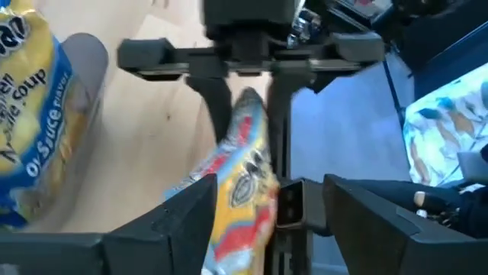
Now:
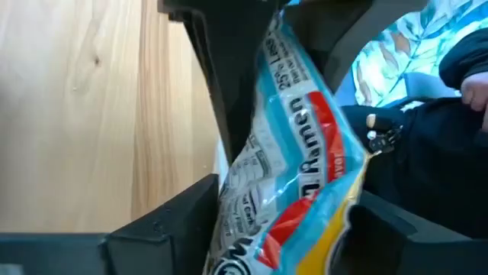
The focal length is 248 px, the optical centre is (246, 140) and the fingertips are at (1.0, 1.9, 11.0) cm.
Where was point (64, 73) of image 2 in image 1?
[147, 125]
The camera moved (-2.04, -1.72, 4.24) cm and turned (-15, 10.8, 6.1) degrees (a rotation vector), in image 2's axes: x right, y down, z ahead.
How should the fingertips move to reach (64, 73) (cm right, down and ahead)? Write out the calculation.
Same point in image 1: (147, 125)
Lens distortion: small, but the parallax is too slight for a reliable depth
Depth ≈ 17.4 cm
Right of the camera = (x - centre x) × depth / focal length = (64 - 246) × 17.4 / 248 = -12.8 cm
Down from the camera = (y - centre y) × depth / focal length = (73 - 140) × 17.4 / 248 = -4.7 cm
Offset = (right, down, depth) - fingertips = (-12.8, -4.7, 17.4) - (1.0, 1.9, 11.0) = (-13.8, -6.6, 6.4) cm
Between the fingers? no
